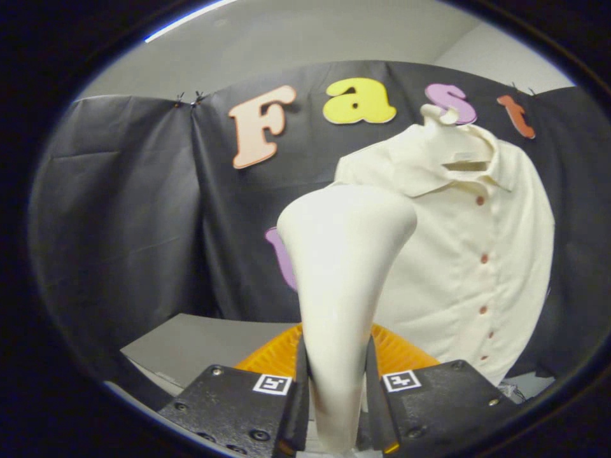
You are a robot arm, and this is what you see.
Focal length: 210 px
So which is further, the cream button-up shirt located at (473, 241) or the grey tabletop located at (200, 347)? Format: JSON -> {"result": "grey tabletop"}
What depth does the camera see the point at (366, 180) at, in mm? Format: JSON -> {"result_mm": 271}
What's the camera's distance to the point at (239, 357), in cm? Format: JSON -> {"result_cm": 28.9}
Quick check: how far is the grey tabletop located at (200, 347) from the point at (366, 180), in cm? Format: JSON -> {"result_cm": 46.6}
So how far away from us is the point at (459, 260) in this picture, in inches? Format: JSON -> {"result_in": 9.1}
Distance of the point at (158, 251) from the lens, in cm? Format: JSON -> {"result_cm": 54.6}
